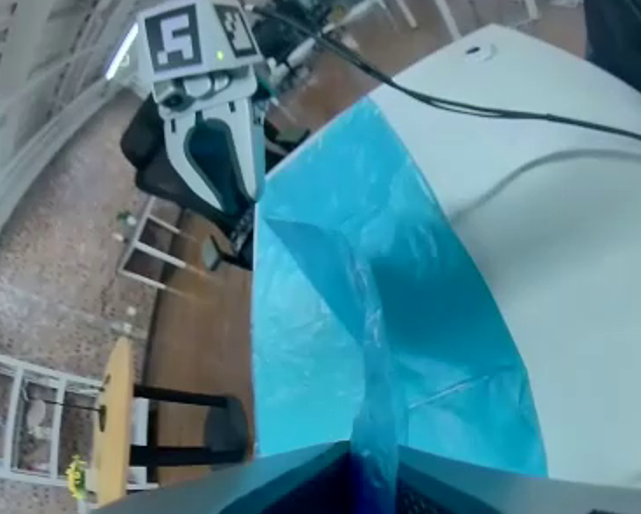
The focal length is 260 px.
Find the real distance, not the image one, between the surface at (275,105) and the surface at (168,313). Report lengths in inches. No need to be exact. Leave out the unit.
129

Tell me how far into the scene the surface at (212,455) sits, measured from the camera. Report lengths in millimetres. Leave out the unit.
1153

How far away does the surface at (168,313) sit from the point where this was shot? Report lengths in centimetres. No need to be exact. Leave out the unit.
308

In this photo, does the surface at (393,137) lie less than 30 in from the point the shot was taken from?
yes

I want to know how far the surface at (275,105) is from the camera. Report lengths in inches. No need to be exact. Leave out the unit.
150

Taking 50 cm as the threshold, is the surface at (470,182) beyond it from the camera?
no

